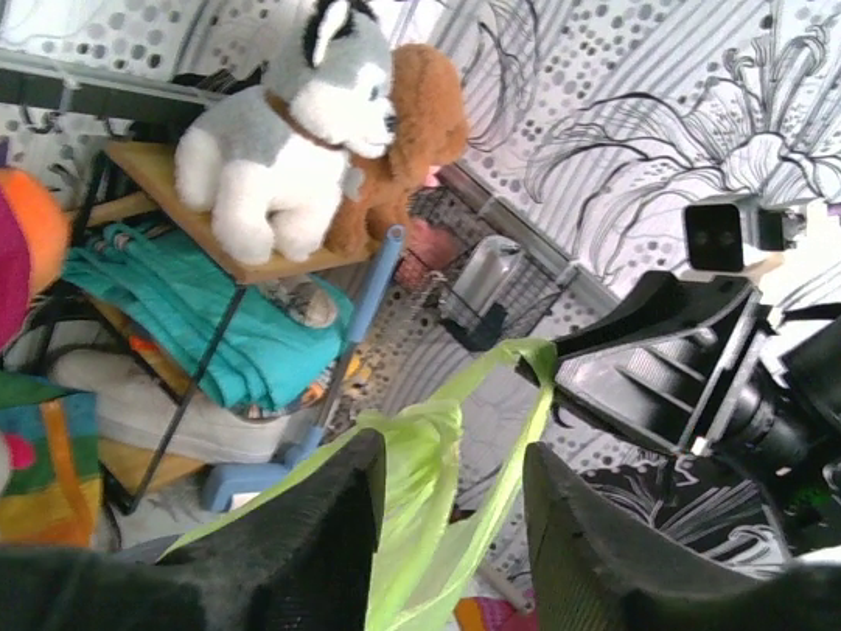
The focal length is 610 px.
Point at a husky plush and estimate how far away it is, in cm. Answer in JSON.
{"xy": [263, 159], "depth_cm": 52.4}
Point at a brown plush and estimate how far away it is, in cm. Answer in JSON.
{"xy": [432, 125], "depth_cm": 61.9}
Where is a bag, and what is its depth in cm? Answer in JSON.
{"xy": [48, 504], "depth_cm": 63.9}
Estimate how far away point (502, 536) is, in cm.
107.0
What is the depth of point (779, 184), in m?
0.741
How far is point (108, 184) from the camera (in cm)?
65.6
